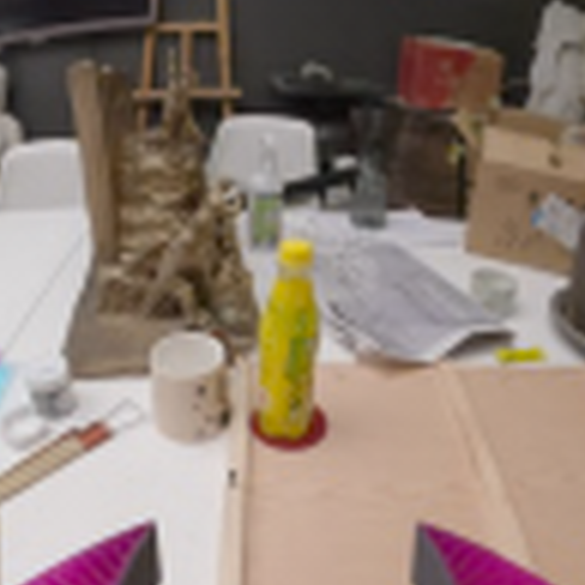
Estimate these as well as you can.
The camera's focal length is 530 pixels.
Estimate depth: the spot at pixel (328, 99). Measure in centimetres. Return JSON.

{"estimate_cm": 242.9}

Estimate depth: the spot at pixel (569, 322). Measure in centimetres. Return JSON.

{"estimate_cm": 82.1}

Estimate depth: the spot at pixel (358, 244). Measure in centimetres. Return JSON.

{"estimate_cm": 107.6}

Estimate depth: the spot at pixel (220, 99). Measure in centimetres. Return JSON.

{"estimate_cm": 250.8}

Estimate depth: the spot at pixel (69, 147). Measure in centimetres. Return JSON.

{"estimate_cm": 155.0}

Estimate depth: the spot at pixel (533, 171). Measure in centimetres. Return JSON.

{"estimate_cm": 98.2}

